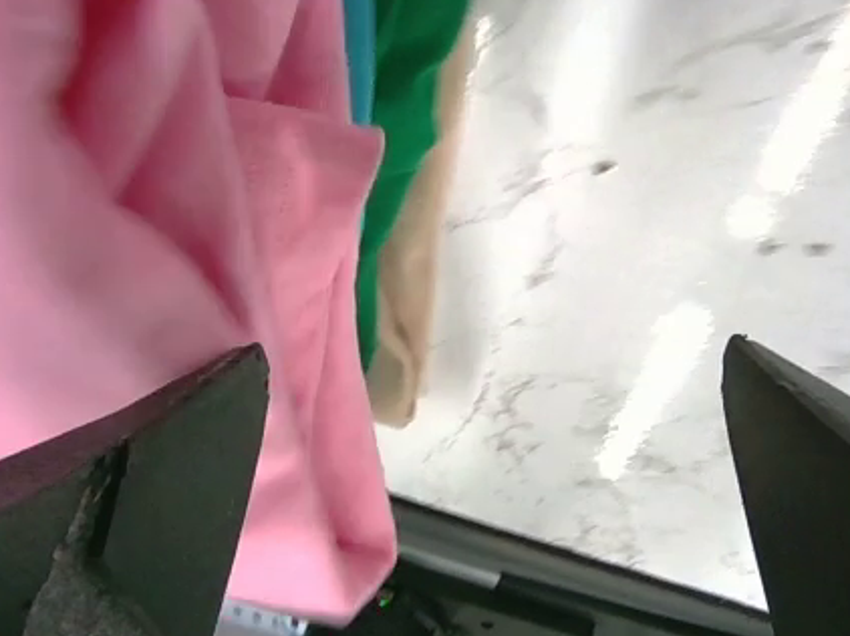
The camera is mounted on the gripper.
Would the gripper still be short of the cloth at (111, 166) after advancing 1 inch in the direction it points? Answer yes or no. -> No
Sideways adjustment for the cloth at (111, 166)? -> Left: 6.1 centimeters
